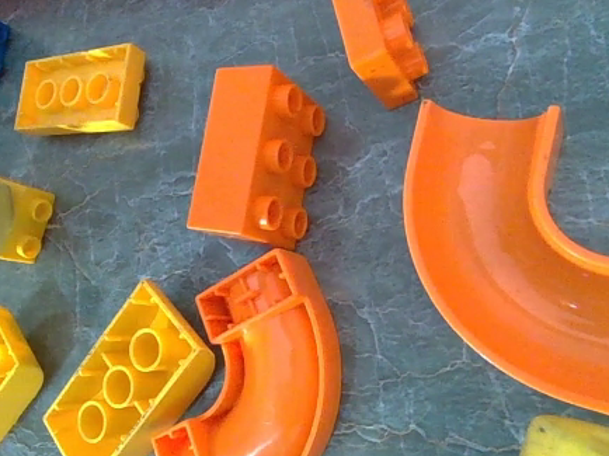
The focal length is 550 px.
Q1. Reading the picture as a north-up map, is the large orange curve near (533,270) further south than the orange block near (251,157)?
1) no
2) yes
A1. 2) yes

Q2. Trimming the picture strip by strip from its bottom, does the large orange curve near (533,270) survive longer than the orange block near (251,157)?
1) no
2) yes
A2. 1) no

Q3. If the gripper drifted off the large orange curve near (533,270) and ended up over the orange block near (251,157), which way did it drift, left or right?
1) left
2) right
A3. 1) left

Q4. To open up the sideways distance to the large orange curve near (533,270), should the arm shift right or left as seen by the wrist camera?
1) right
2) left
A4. 2) left

